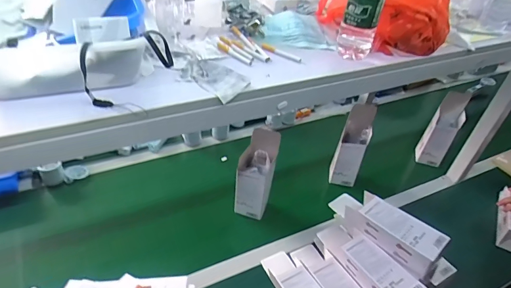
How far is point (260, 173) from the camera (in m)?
0.885
